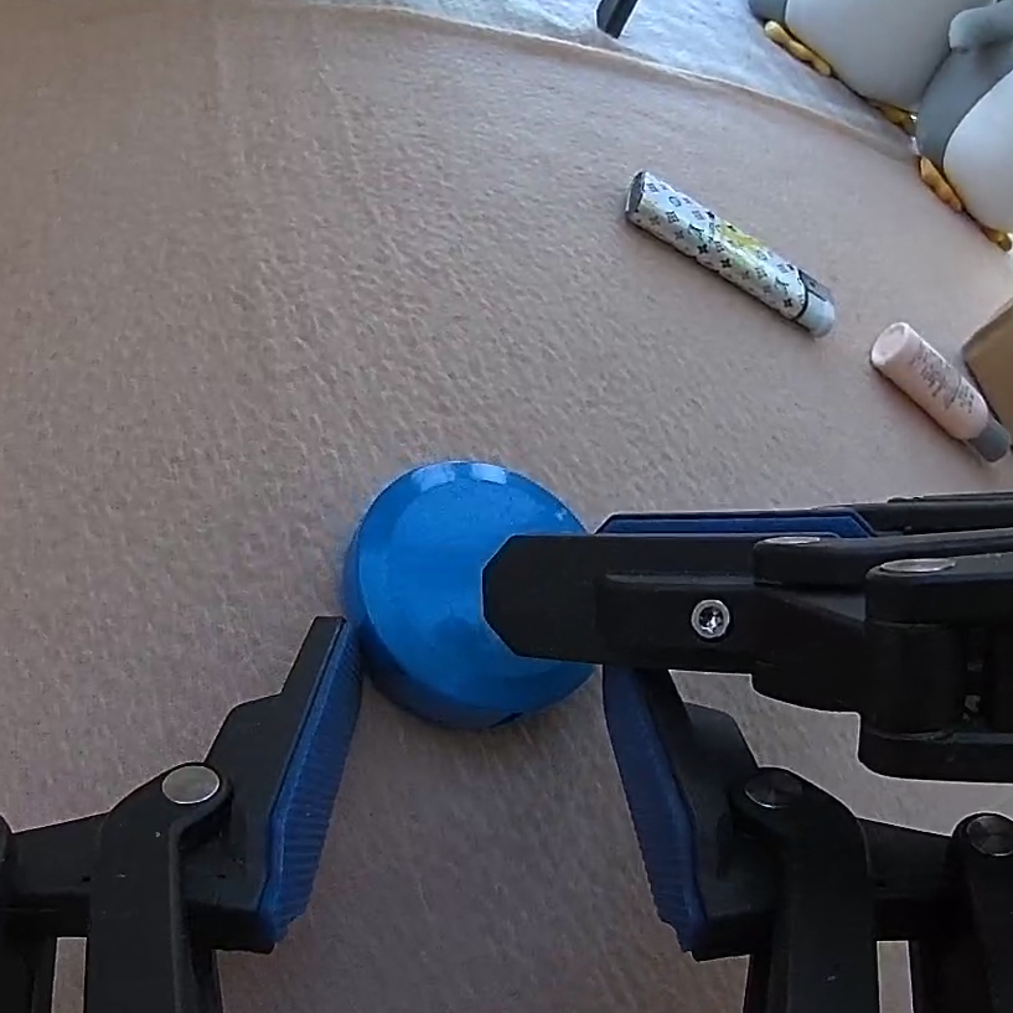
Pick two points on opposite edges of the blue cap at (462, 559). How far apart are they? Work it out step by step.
Physical span ~ 4.9 cm
Edge pixels: (455, 461), (474, 727)
Span in pixels = sqrt((474 - 455)**2 + (727 - 461)**2) = 267 px
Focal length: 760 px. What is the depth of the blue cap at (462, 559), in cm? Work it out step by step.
Distance = focal length * physical span / span in pixels = 760 * 4.9 / 267 = 13.9 cm
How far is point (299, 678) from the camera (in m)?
0.10
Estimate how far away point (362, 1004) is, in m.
0.10
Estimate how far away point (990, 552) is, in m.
0.07
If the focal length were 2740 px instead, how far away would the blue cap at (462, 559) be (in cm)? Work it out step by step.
Distance = focal length * physical span / span in pixels = 2740 * 4.9 / 267 = 50.3 cm
